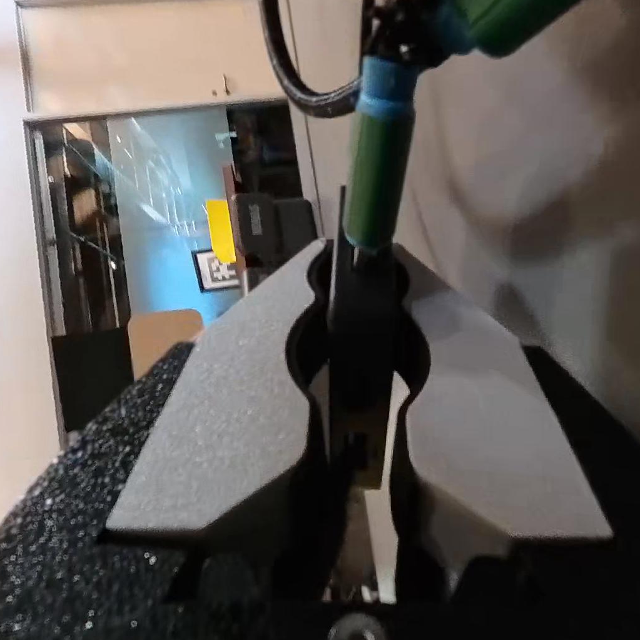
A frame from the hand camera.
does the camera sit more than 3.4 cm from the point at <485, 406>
Yes
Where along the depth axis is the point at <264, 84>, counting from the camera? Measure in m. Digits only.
4.092
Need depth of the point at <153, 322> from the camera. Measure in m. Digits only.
1.705
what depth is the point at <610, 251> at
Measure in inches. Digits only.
3.1
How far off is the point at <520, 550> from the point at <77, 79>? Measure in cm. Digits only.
476.6
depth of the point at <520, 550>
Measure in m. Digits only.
0.063
